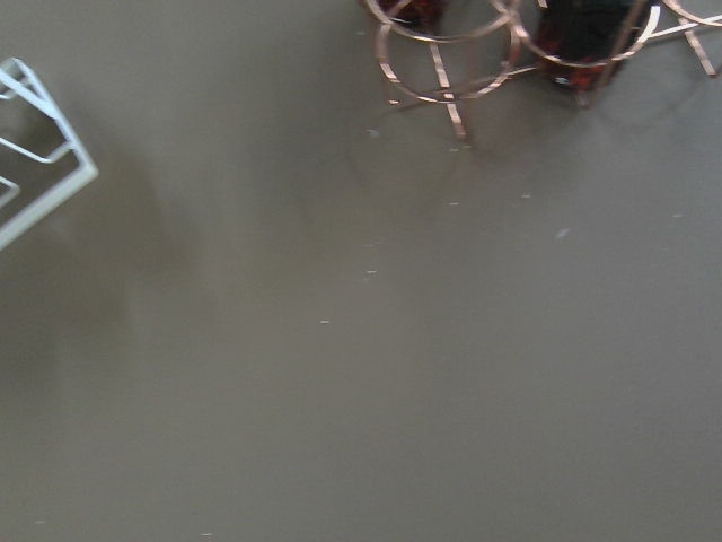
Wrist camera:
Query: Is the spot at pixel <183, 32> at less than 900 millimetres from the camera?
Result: Yes
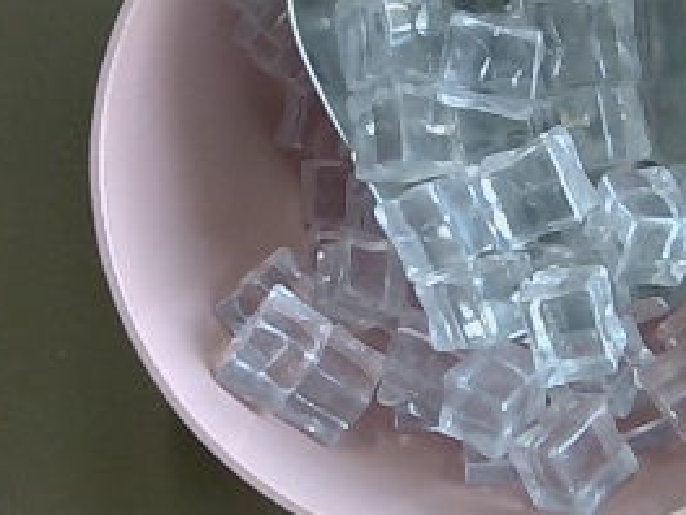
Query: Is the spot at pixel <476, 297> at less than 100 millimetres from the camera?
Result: No
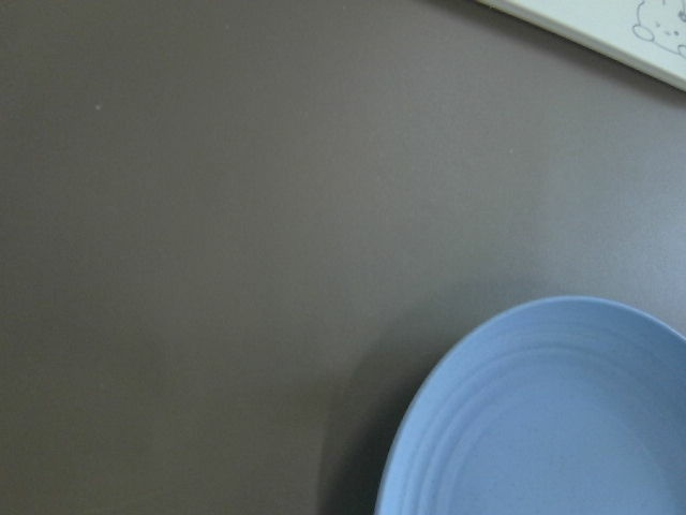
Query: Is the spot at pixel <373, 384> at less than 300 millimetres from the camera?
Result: Yes
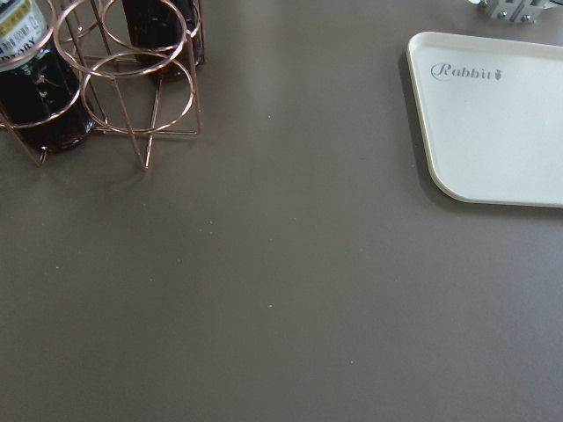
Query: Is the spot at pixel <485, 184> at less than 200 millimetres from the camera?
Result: No
